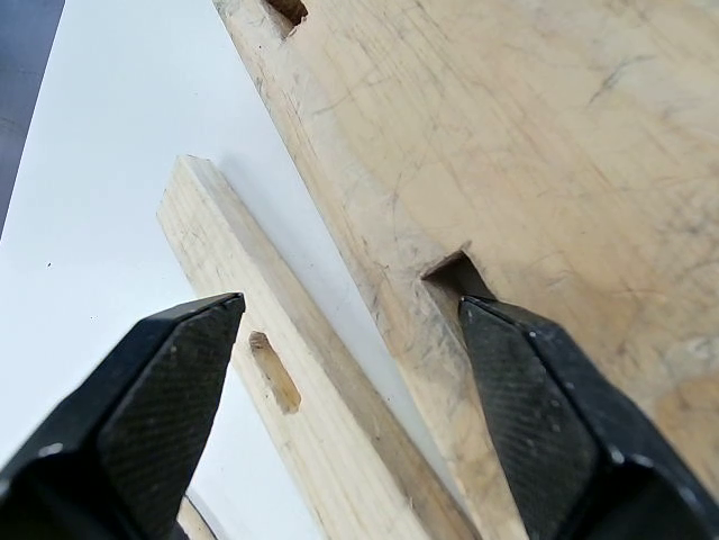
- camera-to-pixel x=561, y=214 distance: 8.9 centimeters.
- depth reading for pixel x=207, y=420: 8.0 centimeters.
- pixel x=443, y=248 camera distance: 9.7 centimeters.
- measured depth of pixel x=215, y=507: 14.8 centimeters.
